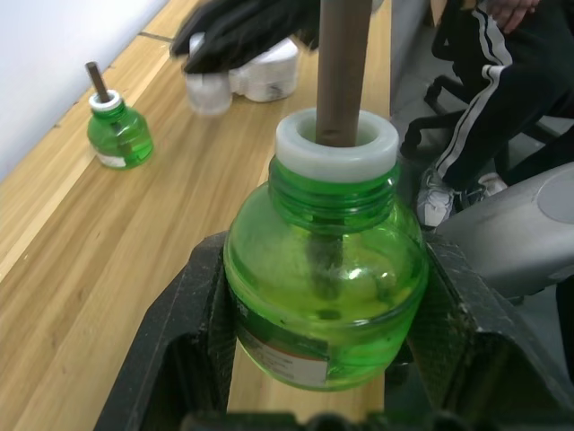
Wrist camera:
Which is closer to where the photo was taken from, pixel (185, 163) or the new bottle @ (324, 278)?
The new bottle @ (324, 278), it seems.
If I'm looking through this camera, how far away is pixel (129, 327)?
19.7 centimetres or so.
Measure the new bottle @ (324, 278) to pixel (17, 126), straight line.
approx 31.7 centimetres
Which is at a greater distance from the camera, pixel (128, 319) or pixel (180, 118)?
Pixel (180, 118) lies farther out.
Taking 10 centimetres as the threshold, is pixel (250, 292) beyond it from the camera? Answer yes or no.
No
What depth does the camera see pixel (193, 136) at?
The depth is 30.0 centimetres.
